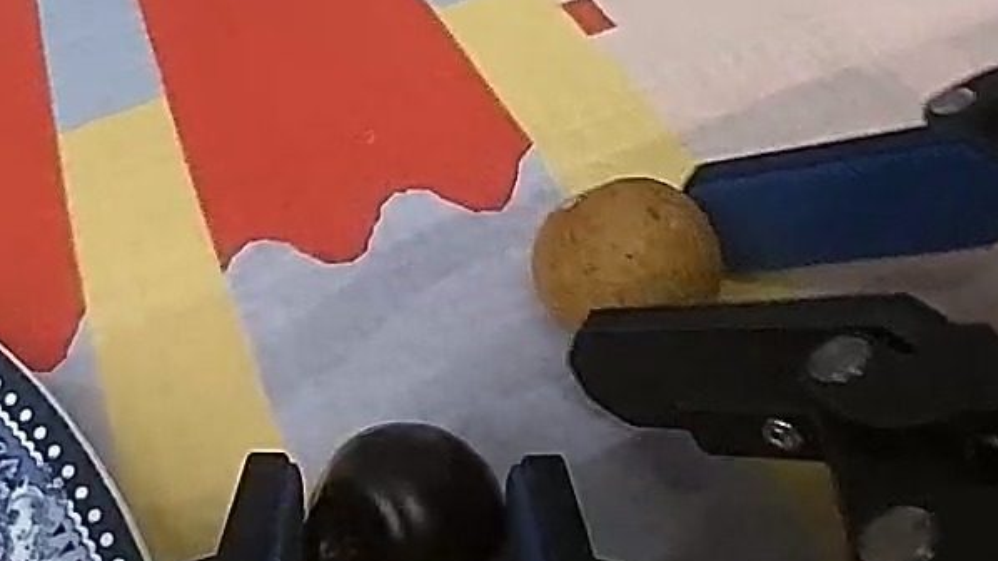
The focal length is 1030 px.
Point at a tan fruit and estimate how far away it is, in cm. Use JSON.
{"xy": [631, 246], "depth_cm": 14.2}
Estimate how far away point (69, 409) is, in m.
0.16
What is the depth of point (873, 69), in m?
0.20
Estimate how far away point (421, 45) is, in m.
0.21
